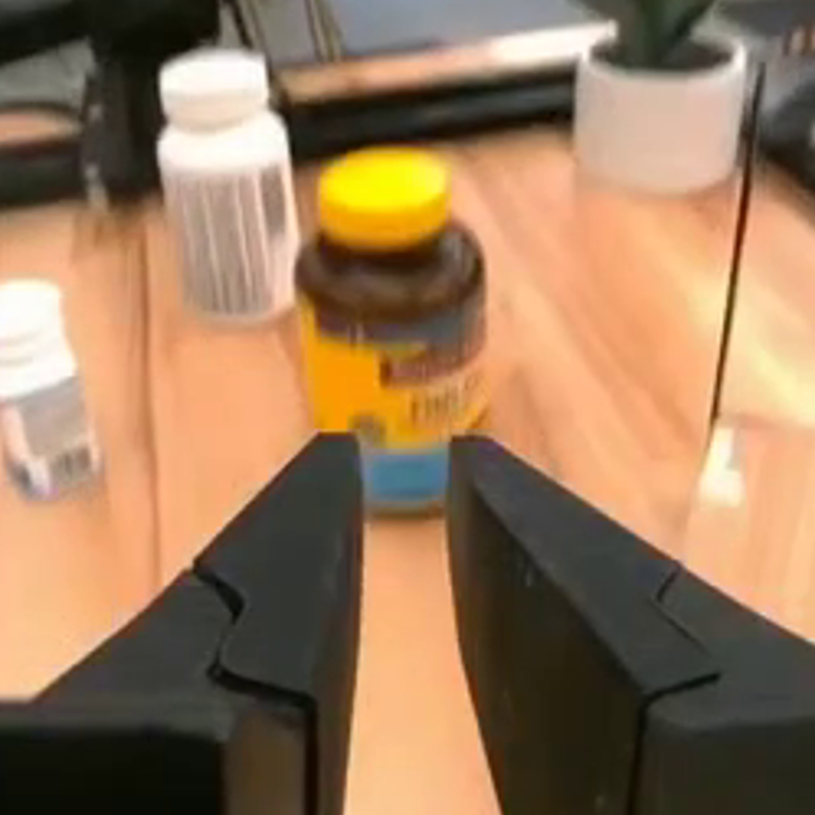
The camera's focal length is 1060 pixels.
Comparing the white bottle seen at [224, 139] with the yellow cap seen at [381, 184], the nearer to the camera is the yellow cap.
The true width of the white bottle seen at [224, 139] is 6cm.
From the image, the width of the yellow cap seen at [381, 184] is estimated at 4cm.
The span of the white bottle seen at [224, 139] along its longest direction is 14cm.
